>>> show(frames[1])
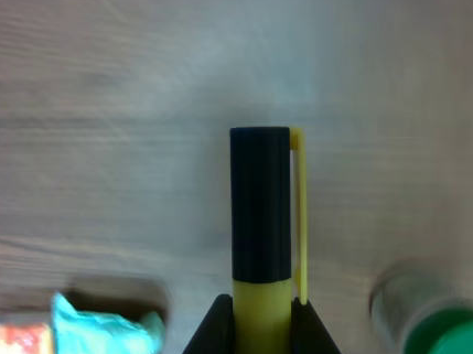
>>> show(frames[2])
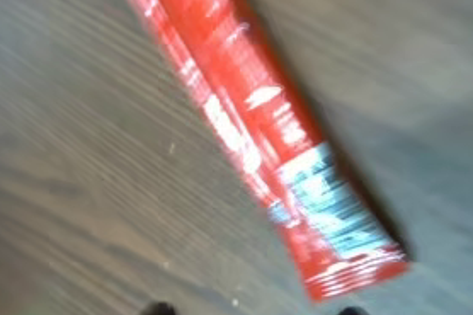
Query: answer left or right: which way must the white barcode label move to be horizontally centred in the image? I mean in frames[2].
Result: Left
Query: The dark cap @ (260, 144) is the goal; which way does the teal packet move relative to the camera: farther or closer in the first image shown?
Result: Closer
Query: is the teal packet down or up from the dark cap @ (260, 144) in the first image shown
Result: Down
